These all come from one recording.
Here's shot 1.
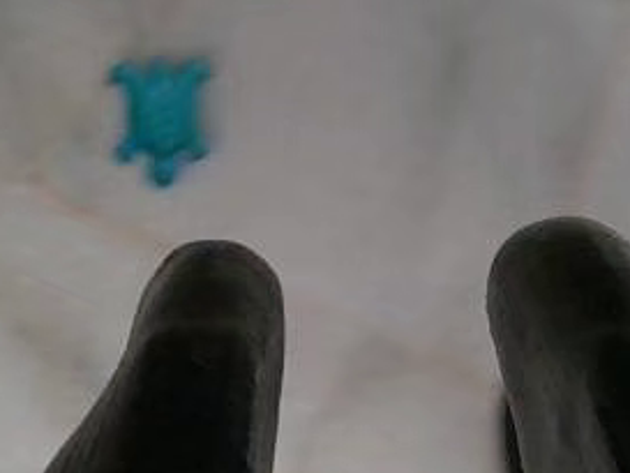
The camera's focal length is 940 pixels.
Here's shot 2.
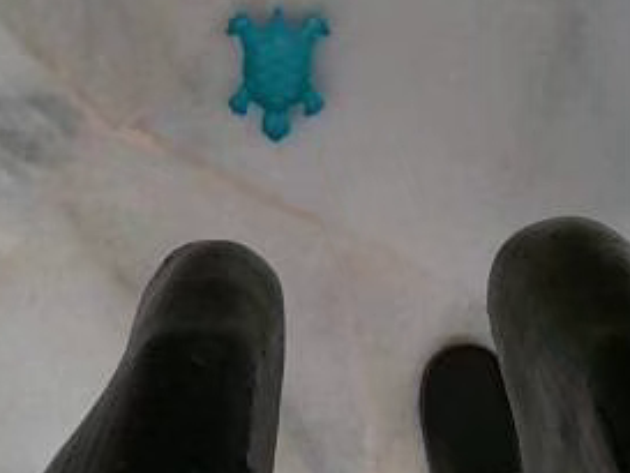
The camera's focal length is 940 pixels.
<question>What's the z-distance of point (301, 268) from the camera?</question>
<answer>0.665 meters</answer>
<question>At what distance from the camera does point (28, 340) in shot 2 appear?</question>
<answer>0.677 meters</answer>
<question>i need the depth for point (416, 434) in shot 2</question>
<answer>0.654 meters</answer>
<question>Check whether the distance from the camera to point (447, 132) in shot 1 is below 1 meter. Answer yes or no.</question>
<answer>yes</answer>
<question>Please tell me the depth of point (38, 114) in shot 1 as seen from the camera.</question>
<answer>0.684 meters</answer>
